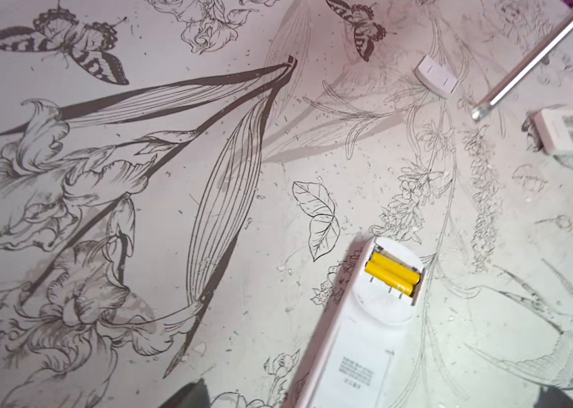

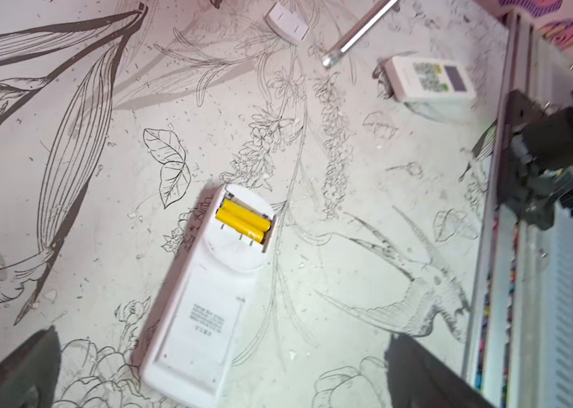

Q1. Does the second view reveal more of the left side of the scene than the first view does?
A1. no

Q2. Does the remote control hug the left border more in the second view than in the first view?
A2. yes

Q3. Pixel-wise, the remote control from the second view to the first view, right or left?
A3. right

